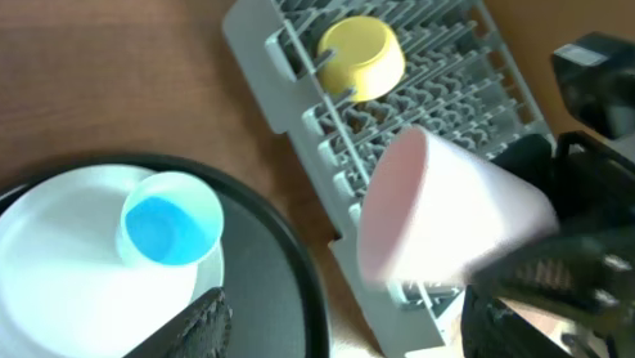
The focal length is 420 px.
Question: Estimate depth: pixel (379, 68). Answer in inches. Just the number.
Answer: 20.1

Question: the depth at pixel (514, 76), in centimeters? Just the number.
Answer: 75.9

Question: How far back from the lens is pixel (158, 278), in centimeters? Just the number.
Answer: 40.4

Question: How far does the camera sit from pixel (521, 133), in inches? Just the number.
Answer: 29.6

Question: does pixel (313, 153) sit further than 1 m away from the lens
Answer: no

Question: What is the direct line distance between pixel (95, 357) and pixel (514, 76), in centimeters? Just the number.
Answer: 76.5

